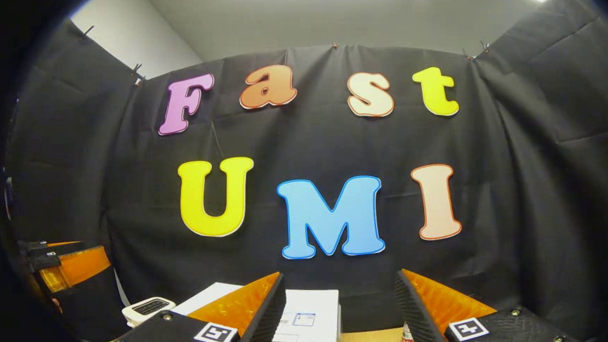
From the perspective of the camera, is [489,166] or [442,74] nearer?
[489,166]

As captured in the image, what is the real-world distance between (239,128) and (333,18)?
1719 millimetres

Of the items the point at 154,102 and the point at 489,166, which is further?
the point at 154,102

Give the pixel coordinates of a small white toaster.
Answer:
(147, 307)

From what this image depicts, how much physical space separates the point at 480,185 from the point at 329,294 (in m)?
0.699

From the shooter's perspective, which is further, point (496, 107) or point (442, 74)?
point (442, 74)

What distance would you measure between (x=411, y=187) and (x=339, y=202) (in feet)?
0.839

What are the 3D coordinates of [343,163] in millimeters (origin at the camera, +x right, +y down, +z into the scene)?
(131, -27, 738)

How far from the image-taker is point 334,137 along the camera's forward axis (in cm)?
75.4

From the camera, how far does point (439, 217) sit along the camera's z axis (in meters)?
0.661

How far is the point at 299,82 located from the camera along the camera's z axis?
0.801 metres

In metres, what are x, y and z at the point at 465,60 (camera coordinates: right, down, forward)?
(0.771, -0.652, 0.769)

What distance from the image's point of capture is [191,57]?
1.950 metres

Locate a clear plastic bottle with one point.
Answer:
[407, 337]

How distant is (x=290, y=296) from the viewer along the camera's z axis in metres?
0.556

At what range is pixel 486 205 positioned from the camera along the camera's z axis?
62.5cm

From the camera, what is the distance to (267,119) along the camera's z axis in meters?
0.776

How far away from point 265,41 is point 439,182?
223.0cm

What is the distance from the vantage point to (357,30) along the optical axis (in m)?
1.718
